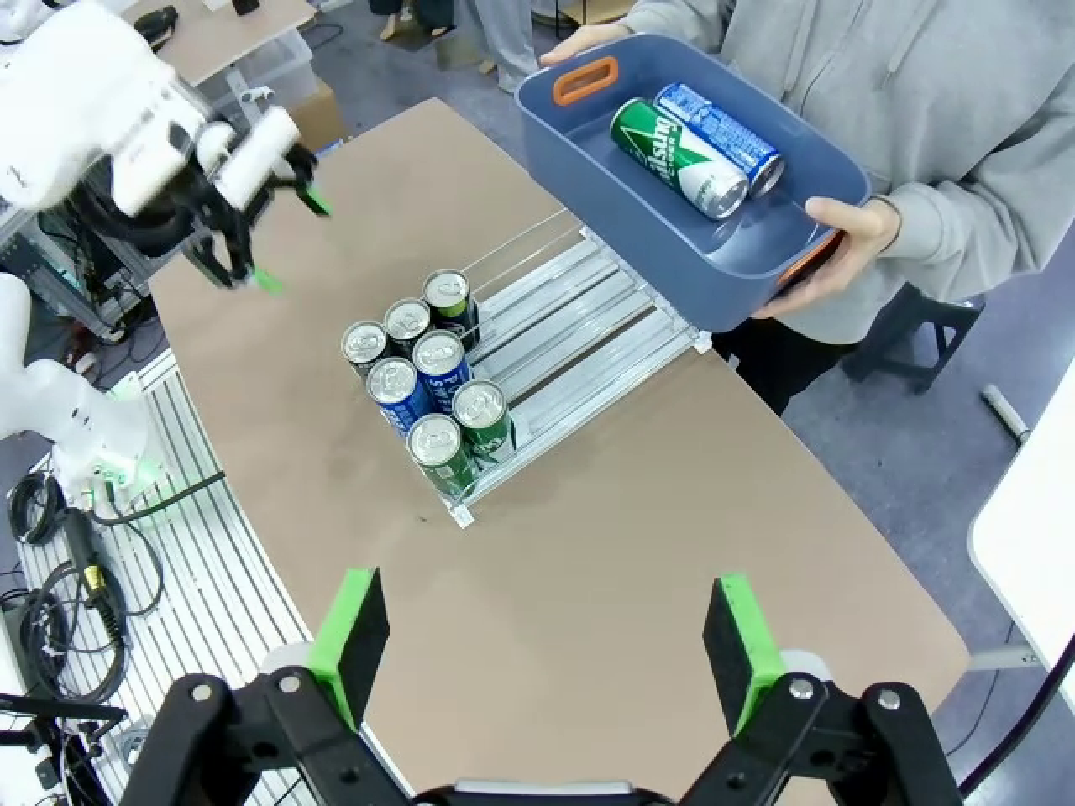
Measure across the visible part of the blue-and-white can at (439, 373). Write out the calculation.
True size ≈ 4.7 cm
Edge pixels: (424, 381), (466, 360)
Size in pixels = √((466 − 424)² + (381 − 360)²) = 47 px
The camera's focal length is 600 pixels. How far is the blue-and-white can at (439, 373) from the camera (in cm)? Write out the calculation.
Distance from the camera = focal length × true size ÷ size in pixels = 600 × 4.7 ÷ 47 = 60.0 cm
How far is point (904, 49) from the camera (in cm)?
38.4
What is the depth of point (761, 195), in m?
0.517
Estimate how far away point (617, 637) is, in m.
0.614
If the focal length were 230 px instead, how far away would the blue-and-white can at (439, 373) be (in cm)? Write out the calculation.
Distance from the camera = focal length × true size ÷ size in pixels = 230 × 4.7 ÷ 47 = 23.0 cm
